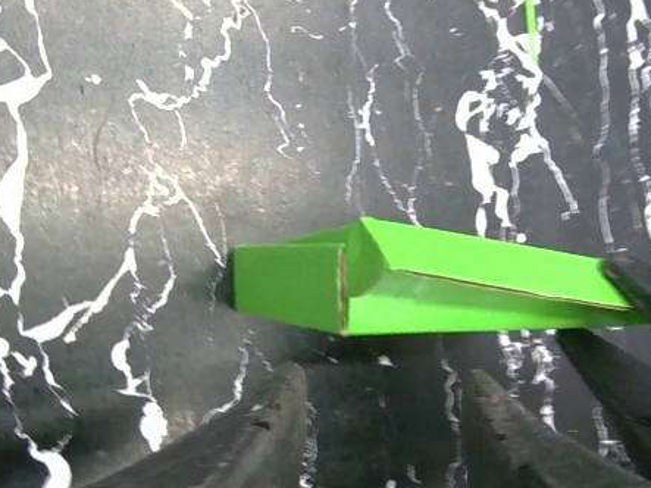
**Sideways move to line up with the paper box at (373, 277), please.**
left: 0.2 centimetres

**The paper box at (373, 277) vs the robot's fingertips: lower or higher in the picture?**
higher

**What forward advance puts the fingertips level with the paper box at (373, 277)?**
3.1 centimetres

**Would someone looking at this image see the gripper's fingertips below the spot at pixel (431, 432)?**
no

